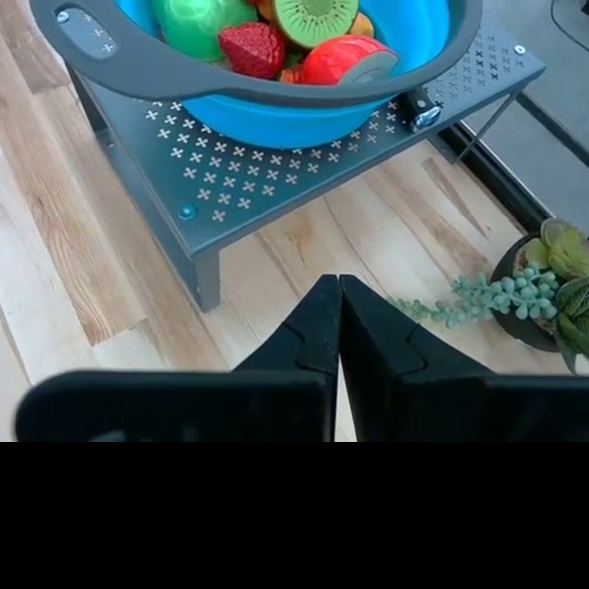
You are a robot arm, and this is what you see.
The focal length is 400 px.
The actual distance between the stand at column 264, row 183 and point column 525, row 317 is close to 22.0 cm.
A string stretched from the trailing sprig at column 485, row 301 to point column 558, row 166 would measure 170.7 cm.
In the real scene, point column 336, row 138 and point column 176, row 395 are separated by 21.3 cm, point to point.
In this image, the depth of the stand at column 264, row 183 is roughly 23.2 cm.
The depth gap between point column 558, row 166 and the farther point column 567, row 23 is 53.6 cm.
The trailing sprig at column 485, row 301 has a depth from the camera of 31.0 cm.
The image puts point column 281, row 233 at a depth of 37.1 cm.
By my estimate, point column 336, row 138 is 23.5 cm from the camera.
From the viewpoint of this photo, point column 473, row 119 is 43.6 cm away.
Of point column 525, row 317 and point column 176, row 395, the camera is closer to point column 176, row 395.
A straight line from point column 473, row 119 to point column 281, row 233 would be 25.2 cm long.
